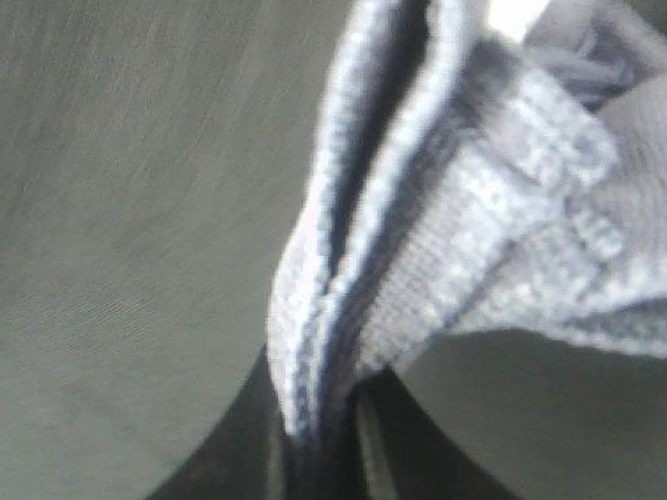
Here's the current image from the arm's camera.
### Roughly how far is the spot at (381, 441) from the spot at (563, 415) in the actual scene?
roughly 24.9 centimetres

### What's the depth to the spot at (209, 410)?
roughly 34.7 centimetres

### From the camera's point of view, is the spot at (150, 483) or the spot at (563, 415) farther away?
the spot at (150, 483)

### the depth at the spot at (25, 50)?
roughly 38.8 centimetres

